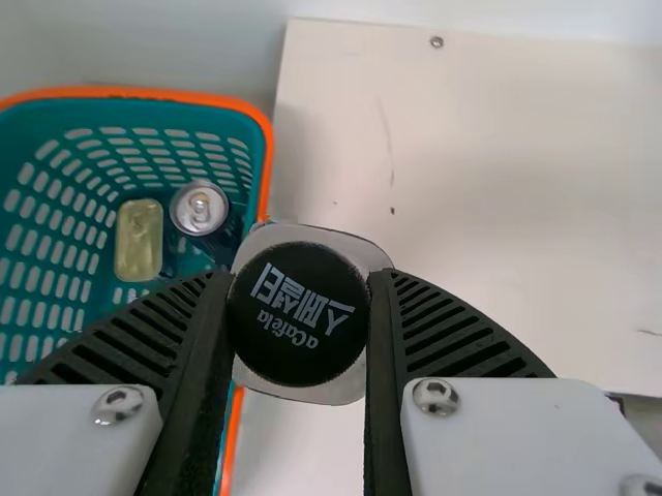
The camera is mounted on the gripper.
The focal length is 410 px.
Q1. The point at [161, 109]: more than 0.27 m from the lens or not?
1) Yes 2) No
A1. 1

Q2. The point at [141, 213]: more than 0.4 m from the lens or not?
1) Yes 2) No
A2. 1

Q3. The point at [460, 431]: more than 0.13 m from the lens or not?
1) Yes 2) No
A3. 2

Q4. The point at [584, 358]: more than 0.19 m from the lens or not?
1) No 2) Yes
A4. 2

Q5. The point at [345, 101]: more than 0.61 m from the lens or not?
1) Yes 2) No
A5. 2

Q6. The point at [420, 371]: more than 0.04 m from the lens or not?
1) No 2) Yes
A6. 2

